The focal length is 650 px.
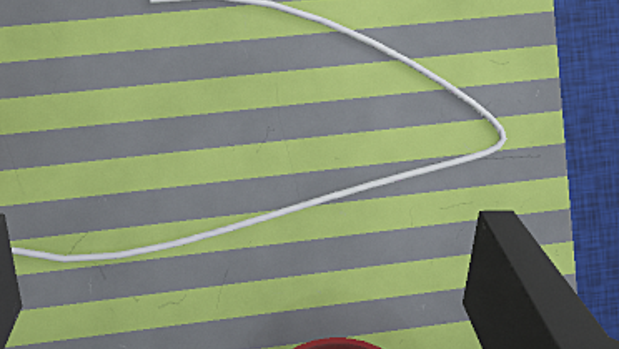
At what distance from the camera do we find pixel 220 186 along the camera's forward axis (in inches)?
14.56

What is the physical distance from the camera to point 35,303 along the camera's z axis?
0.36 m

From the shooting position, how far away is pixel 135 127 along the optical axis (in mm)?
356

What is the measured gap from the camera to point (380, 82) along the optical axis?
37.8 cm

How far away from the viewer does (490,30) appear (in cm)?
38.5

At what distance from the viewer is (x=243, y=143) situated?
0.37 meters

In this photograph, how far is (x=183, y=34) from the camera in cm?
35.3

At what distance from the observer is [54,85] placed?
34.5cm
